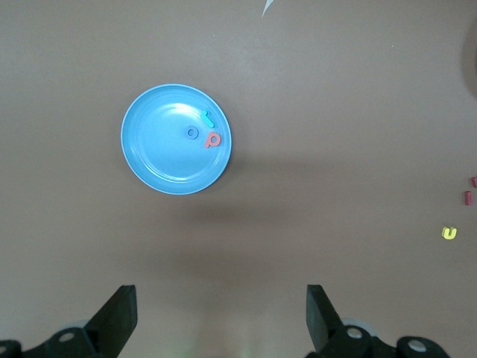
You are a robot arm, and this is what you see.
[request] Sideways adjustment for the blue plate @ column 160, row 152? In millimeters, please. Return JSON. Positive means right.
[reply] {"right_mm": -140}
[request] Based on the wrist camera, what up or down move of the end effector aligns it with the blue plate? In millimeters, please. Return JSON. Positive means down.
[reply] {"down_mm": -84}
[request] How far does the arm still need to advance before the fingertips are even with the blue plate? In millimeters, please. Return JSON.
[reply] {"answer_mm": 383}
